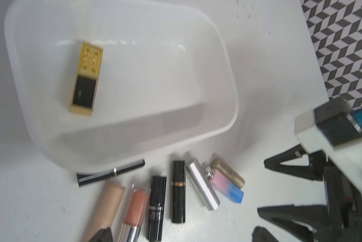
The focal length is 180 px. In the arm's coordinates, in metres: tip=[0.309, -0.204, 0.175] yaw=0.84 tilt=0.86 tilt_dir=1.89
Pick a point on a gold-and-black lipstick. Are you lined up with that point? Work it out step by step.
Gold-and-black lipstick: at (86, 79)
Going straight down, the gripper lands at: (111, 200)
Error right in the picture: about -0.041 m
Error up in the picture: about 0.130 m
Picture right, in the arm's axes = (cos(yaw), sin(yaw)) = (cos(0.84), sin(0.84)) = (0.667, 0.745)
Picture up, in the arm's axes = (-sin(yaw), cos(yaw)) = (-0.745, 0.667)
Move = error right * picture right + error up * picture up = -0.041 * (0.667, 0.745) + 0.130 * (-0.745, 0.667) = (-0.124, 0.056) m
New position = tip + move = (0.309, -0.204) + (-0.124, 0.056) = (0.185, -0.148) m
Distance to move = sqrt((-0.124)^2 + 0.056^2) = 0.136 m
Lined up (within 0.02 m)? 0.136 >= 0.02, so no
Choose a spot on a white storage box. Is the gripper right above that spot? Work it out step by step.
White storage box: at (222, 58)
Going straight down, the gripper lands at: (111, 200)
Error right in the picture: about 0.131 m
Error up in the picture: about 0.183 m
Picture right, in the arm's axes = (cos(yaw), sin(yaw)) = (cos(0.84), sin(0.84)) = (0.667, 0.745)
Picture up, in the arm's axes = (-sin(yaw), cos(yaw)) = (-0.745, 0.667)
Move = error right * picture right + error up * picture up = 0.131 * (0.667, 0.745) + 0.183 * (-0.745, 0.667) = (-0.049, 0.220) m
New position = tip + move = (0.309, -0.204) + (-0.049, 0.220) = (0.260, 0.016) m
Distance to move = sqrt((-0.049)^2 + 0.220^2) = 0.225 m
Lined up (within 0.02 m)? 0.225 >= 0.02, so no
